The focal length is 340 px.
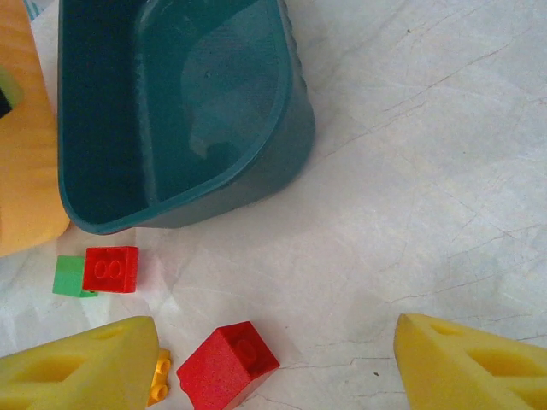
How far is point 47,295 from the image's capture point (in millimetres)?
305

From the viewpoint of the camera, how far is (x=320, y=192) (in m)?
0.195

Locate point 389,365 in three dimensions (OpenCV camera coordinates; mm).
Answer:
(58, 77, 162)

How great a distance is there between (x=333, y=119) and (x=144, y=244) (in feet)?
0.547

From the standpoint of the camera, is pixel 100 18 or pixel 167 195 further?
pixel 100 18

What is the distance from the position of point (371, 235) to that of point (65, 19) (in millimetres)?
261

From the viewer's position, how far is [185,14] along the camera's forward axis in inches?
10.93

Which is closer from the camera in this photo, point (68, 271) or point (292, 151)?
point (292, 151)

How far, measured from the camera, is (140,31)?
301mm

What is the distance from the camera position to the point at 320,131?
20.2 cm

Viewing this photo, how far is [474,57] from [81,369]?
20.4cm

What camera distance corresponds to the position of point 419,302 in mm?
160

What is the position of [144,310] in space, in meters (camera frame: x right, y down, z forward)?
(-0.091, 0.076, 0.244)

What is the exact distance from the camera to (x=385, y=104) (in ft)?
0.609

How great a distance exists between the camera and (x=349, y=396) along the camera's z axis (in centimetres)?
16.8

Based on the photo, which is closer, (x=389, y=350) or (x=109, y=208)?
(x=389, y=350)

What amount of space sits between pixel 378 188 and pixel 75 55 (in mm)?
230
